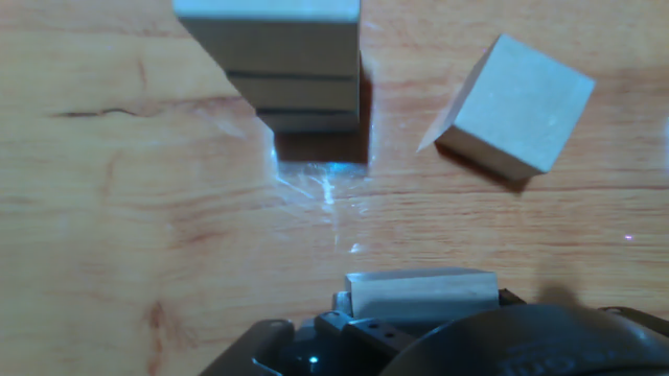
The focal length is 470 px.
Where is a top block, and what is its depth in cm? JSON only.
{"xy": [284, 37], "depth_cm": 16.0}
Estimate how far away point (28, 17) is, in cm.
33.0
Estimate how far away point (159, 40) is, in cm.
32.8
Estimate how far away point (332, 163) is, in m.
0.324
